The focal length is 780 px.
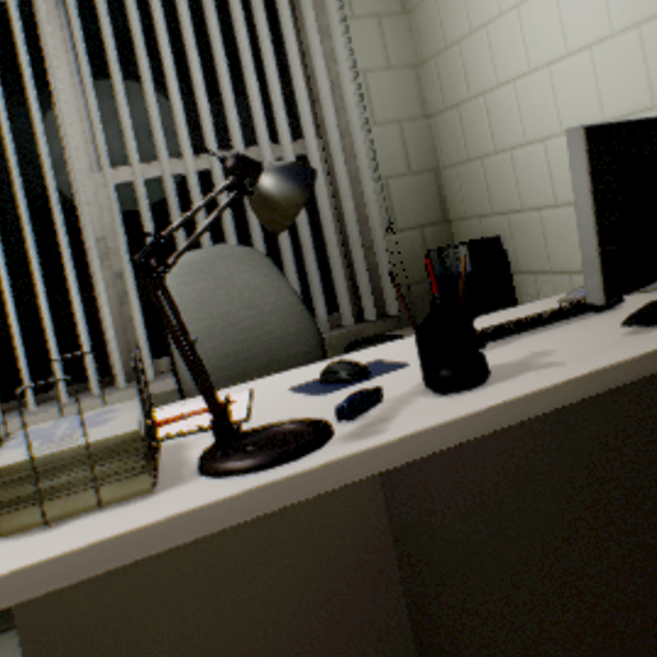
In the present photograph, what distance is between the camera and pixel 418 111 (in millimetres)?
3535

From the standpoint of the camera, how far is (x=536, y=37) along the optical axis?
2.57m

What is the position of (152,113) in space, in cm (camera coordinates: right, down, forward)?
(-66, -85, 311)

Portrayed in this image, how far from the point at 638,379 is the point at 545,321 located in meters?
0.32

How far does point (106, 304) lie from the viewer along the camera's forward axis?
3.11m

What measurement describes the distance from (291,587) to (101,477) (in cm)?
32

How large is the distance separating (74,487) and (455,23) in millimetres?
2549

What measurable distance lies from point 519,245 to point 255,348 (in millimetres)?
1142

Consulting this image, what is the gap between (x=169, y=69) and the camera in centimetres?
310

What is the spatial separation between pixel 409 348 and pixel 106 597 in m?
0.94

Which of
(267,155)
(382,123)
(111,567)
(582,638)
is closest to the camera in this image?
(111,567)

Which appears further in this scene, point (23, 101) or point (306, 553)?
point (23, 101)

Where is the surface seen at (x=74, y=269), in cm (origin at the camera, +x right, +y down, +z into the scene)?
(-98, -27, 338)

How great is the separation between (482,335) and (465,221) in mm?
1851

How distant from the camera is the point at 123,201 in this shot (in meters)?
3.36

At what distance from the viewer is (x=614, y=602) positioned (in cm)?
145

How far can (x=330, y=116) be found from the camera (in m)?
3.28

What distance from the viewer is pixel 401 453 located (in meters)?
1.21

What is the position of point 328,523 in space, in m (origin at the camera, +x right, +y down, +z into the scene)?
(0.01, 0.28, 1.25)

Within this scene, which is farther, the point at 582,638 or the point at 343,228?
the point at 343,228

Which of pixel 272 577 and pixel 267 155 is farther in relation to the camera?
pixel 267 155

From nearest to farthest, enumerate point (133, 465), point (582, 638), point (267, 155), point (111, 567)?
1. point (111, 567)
2. point (133, 465)
3. point (582, 638)
4. point (267, 155)

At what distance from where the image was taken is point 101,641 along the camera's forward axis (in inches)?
46.3
